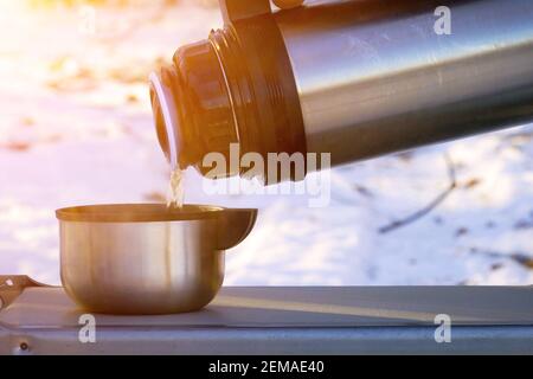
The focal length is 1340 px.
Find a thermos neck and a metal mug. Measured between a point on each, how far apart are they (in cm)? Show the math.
Thermos neck: at (229, 97), depth ≈ 72.3 cm
Metal mug: at (146, 256), depth ≈ 76.8 cm
Gap across the image ≈ 10.1 cm
Depth gap = 76.8 − 72.3 = 4.5 cm
Distance = √(gap across the image² + depth gap²) = √(10.1² + 4.5²) = 11.1 cm
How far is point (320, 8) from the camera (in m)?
0.768
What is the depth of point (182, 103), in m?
0.724
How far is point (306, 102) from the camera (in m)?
0.749
